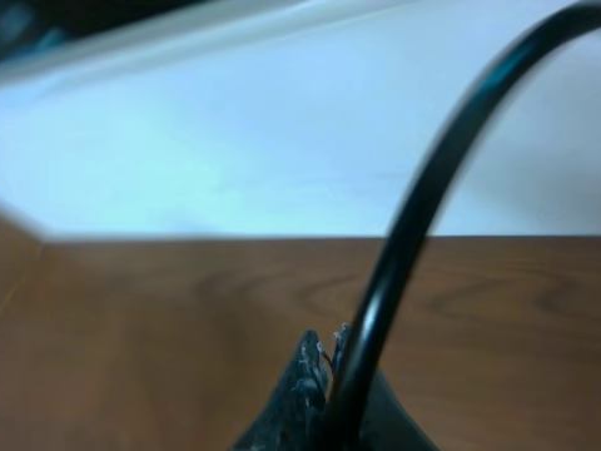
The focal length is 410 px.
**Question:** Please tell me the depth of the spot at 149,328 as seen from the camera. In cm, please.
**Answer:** Estimated at 72.3 centimeters.

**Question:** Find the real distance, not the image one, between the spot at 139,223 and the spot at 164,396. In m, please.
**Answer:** Looks like 0.320 meters.

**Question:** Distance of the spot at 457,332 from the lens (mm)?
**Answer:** Roughly 505 millimeters from the viewpoint.

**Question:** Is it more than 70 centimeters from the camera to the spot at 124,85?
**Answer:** no

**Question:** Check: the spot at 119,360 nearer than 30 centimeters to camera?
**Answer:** no

